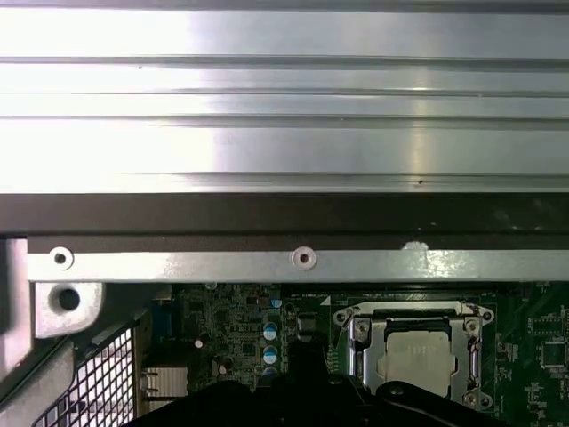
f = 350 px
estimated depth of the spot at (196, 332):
225 millimetres
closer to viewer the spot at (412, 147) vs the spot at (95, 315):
The spot at (95, 315)
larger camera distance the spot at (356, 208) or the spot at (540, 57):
The spot at (540, 57)
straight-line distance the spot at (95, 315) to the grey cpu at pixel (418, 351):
200 millimetres
